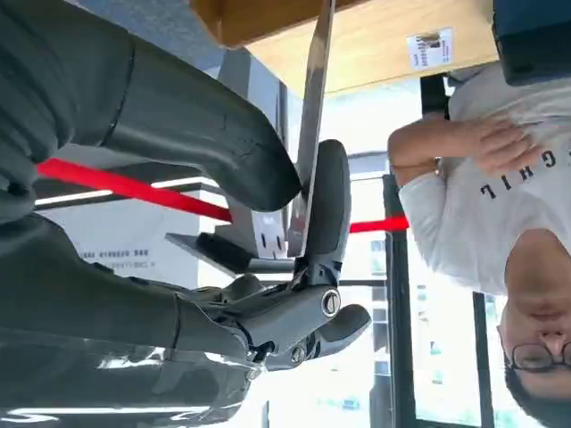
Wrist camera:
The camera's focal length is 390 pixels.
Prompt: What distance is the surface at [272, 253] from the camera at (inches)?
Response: The surface at [272, 253] sits about 50.8 in away.

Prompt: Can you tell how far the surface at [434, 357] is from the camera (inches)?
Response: That's 117.3 in.

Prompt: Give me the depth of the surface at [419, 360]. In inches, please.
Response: Depth: 118.6 in.

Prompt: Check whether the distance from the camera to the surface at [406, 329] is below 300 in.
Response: Yes

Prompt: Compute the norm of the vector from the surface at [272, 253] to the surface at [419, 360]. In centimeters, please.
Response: 229.8 cm or so.

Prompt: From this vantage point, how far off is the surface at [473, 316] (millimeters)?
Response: It's roughly 2926 mm from the lens.

